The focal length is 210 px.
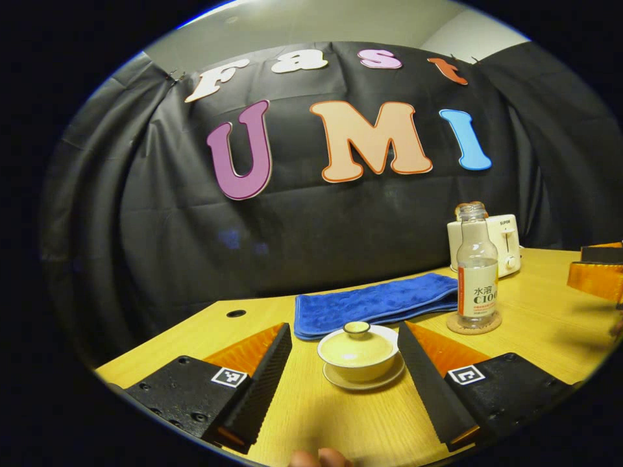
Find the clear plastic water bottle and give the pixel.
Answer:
[477, 272]

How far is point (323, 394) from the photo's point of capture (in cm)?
15.2

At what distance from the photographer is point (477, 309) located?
18.3cm

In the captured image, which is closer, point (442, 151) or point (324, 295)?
point (324, 295)

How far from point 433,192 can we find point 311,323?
1.746 ft

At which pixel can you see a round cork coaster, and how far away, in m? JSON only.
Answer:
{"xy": [474, 329], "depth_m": 0.181}

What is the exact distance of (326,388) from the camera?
0.529ft

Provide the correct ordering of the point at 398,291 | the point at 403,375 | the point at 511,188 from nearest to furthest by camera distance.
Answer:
the point at 403,375, the point at 398,291, the point at 511,188

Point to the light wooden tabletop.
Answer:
(538, 331)

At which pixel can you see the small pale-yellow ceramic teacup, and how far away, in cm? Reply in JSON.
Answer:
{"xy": [358, 355], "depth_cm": 14.8}

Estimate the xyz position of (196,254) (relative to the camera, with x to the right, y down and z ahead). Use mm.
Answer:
(-382, 75, 610)

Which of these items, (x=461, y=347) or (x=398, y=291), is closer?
(x=461, y=347)

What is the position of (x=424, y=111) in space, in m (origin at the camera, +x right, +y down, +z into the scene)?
(0.365, -0.488, 0.522)

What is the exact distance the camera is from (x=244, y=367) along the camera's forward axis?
81 mm

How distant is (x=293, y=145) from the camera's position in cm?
56.5

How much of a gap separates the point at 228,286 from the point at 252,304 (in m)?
0.126

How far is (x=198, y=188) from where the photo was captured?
600mm

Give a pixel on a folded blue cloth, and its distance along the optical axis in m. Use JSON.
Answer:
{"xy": [376, 301], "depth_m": 0.335}

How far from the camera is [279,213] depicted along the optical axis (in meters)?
0.584

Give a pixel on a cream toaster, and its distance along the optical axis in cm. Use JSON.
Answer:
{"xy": [502, 237], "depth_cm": 29.6}

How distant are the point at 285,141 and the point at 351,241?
391 millimetres

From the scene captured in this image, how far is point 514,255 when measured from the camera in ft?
0.938

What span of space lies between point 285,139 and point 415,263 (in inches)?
22.81
